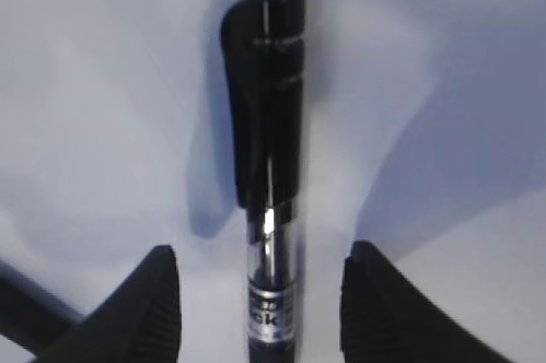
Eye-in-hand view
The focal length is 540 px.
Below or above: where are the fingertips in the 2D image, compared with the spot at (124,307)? above
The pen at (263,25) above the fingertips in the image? yes
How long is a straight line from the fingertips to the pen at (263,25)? 5.4 cm
